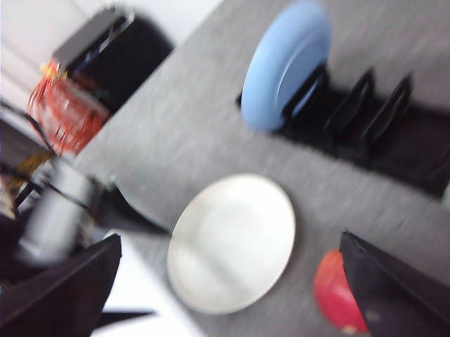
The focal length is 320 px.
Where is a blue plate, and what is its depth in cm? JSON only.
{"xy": [294, 45], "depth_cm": 39.5}
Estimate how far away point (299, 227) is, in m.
0.431
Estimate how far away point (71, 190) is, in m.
0.278
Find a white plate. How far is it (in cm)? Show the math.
Position in the image: (230, 247)
Endpoints: (198, 310), (264, 177)
Size in pixels = sqrt((264 - 198)**2 + (310 - 177)**2) = 148 px
True size ~ 20.4 cm
Depth = focal length * true size / size in pixels = 320 * 20.4 / 148 = 44.1 cm
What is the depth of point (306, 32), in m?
0.401
